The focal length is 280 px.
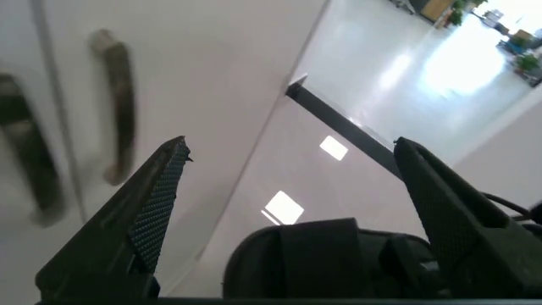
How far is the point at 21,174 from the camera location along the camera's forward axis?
11.1cm

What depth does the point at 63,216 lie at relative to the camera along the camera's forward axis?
0.148 meters

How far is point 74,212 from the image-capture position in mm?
157

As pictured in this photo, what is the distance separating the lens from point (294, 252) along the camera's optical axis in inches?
9.97

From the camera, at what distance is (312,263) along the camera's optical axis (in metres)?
0.248

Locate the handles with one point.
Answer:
(124, 110)

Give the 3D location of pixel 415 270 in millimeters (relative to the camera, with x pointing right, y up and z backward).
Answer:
(129, -100, -243)

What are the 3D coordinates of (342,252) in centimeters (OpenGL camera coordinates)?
(6.6, -8.7, -25.2)

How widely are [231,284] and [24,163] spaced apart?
0.188 m

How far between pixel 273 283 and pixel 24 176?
0.656 ft

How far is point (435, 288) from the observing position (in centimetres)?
22.7

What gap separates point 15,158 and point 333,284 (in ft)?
0.760

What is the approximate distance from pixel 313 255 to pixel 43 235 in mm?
198

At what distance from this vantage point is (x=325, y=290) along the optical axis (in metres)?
0.237

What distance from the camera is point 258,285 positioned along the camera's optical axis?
24.6 centimetres
